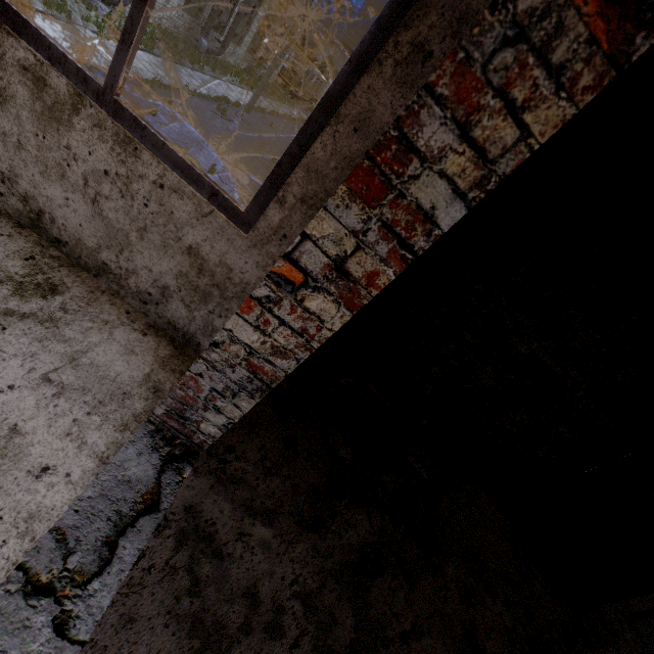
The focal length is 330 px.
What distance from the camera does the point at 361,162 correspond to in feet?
2.84

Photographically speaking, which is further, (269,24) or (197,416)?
(269,24)

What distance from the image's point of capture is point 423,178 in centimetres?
86

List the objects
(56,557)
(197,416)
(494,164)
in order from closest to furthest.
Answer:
(494,164), (56,557), (197,416)

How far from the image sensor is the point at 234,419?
1429 millimetres

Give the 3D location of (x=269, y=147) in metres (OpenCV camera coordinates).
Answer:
(-4.43, -13.76, 25.09)

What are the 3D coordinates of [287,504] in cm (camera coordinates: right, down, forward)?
(-21, 94, 173)

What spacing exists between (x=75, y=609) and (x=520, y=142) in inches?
72.0

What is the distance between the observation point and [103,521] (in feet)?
3.90

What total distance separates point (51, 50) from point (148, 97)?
19.1 m

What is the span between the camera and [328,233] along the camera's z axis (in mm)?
969

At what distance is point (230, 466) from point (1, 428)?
895 mm

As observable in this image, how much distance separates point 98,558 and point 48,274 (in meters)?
1.34

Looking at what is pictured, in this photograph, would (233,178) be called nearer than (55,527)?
No

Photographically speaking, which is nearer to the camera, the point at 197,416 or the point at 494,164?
the point at 494,164

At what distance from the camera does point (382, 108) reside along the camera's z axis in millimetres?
1225

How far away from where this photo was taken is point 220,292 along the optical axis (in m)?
1.73

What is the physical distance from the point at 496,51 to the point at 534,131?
0.64 feet

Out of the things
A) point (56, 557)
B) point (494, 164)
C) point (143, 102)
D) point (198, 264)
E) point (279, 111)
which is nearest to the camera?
point (494, 164)

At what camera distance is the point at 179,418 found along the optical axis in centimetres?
149

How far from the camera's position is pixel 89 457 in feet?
4.23

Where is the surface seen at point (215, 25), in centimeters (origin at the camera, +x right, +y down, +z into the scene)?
(-1217, -3284, 3556)

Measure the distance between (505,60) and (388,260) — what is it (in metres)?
0.51
